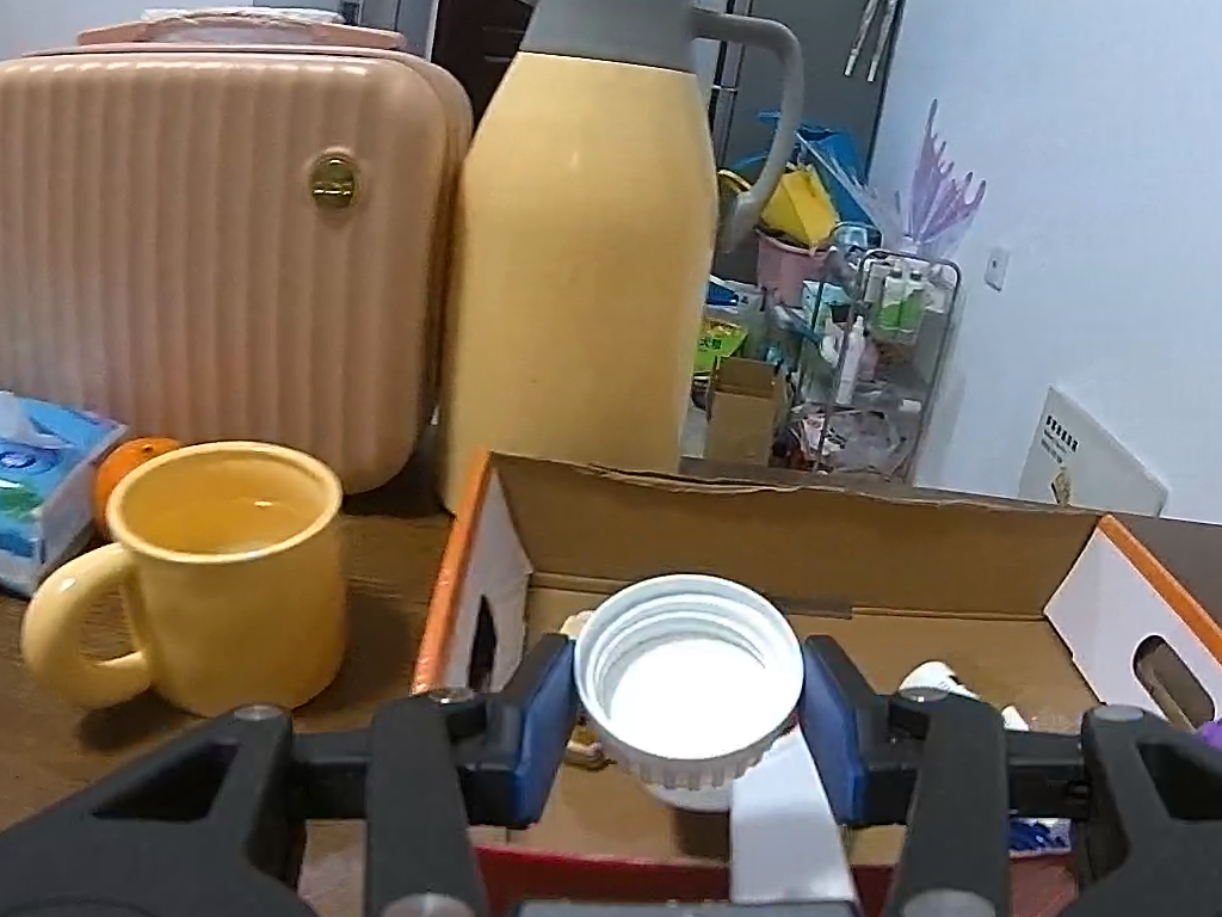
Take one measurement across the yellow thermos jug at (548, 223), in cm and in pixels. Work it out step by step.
Physical size: about 13.3 cm
Edges: (458, 202), (710, 261)
Size in the image = sqrt((710 - 458)^2 + (261 - 202)^2) = 259 px
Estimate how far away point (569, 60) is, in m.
0.400
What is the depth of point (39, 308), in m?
0.390
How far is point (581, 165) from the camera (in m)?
0.407
